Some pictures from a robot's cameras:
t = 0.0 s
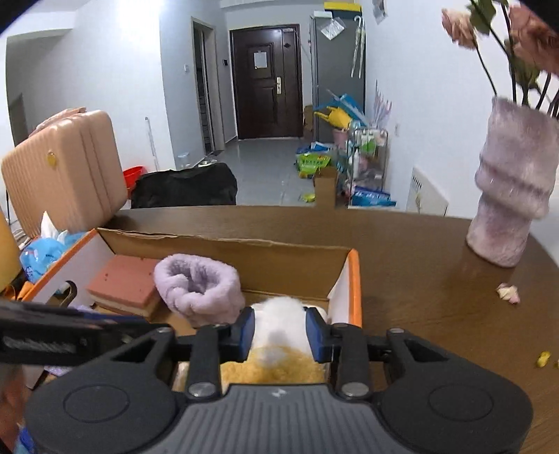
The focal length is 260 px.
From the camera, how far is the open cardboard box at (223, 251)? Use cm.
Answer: roughly 25.7 cm
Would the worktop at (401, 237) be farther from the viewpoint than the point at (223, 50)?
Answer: no
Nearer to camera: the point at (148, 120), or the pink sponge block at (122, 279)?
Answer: the pink sponge block at (122, 279)
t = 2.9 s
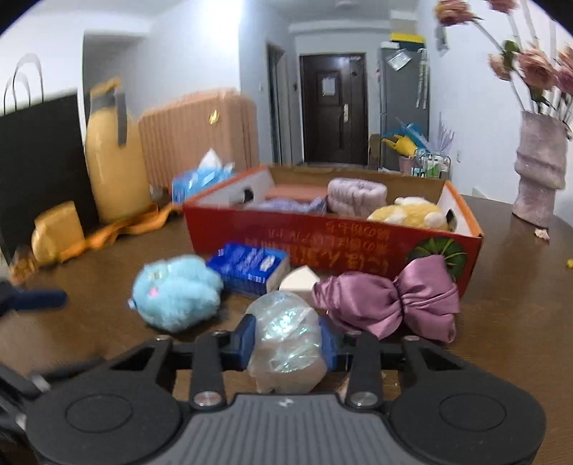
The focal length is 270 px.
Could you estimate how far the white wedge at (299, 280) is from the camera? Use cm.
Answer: roughly 23.8 cm
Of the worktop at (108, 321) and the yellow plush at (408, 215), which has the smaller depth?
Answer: the worktop
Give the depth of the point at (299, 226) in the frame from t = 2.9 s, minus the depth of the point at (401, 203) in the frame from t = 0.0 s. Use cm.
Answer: -112.7 cm
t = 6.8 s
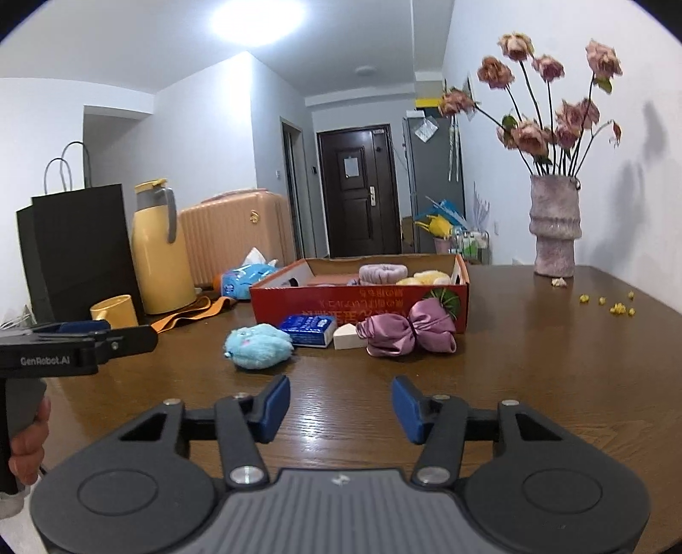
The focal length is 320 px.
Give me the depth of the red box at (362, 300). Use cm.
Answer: roughly 43.5 cm
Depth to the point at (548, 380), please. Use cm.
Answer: roughly 27.9 cm
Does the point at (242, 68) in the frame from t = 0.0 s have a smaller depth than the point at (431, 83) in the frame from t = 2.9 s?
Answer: no
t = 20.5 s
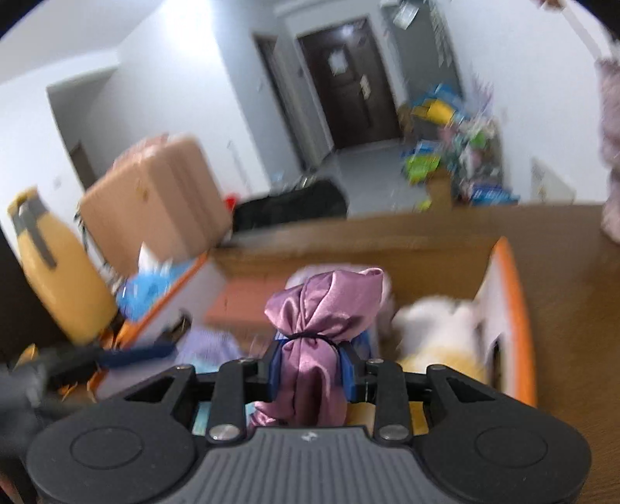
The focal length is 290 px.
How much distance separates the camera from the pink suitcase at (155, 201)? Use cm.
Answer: roughly 39.4 cm
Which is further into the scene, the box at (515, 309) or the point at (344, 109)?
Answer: the point at (344, 109)
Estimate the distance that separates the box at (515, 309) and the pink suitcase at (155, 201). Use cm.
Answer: roughly 46.8 cm
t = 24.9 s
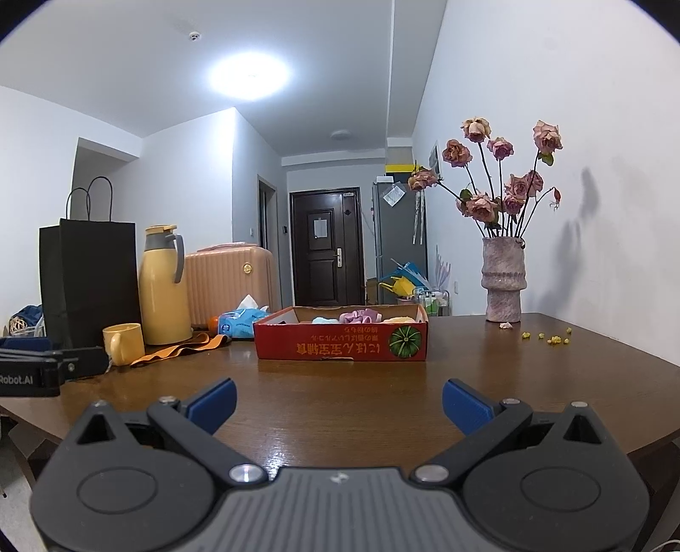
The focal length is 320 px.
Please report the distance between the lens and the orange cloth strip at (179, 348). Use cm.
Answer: roughly 64.4 cm
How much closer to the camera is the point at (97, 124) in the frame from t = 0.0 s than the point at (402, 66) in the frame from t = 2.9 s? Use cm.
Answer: 176.8 cm
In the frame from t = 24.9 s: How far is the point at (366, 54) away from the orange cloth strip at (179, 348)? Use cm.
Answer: roughly 269.0 cm
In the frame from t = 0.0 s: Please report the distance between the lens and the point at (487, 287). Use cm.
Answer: roughly 26.2 cm
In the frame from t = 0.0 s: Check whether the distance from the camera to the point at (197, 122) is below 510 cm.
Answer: yes
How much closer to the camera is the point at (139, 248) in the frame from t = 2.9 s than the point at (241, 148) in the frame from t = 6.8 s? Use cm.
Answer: 234.5 cm
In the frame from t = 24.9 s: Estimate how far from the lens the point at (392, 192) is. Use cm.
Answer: roughly 325.4 cm
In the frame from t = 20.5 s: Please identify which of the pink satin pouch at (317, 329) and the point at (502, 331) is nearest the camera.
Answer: the pink satin pouch at (317, 329)
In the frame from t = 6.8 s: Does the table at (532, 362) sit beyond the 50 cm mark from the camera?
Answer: no
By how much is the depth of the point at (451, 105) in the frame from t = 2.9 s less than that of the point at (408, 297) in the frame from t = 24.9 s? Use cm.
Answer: 135.4 cm
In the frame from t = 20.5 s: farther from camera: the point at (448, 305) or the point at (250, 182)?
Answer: the point at (250, 182)
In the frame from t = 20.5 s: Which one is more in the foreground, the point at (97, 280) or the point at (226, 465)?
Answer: the point at (226, 465)
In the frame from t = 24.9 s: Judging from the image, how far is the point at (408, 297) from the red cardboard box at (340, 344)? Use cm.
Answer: roughly 239.9 cm
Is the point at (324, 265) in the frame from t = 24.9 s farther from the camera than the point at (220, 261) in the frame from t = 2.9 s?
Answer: yes
